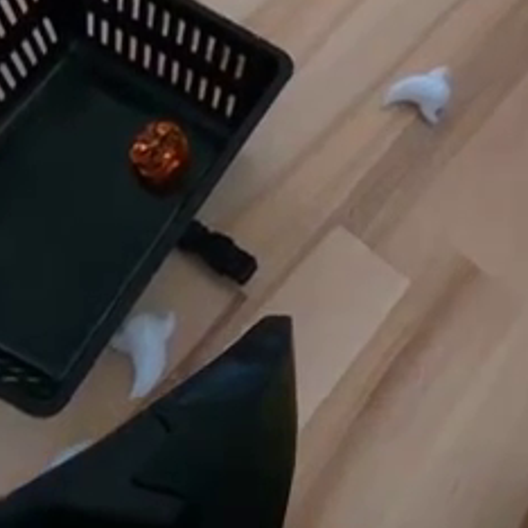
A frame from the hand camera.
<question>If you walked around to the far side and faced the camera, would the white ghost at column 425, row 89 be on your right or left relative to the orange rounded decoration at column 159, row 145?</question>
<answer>left</answer>
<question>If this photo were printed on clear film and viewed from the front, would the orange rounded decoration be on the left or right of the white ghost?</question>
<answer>left</answer>
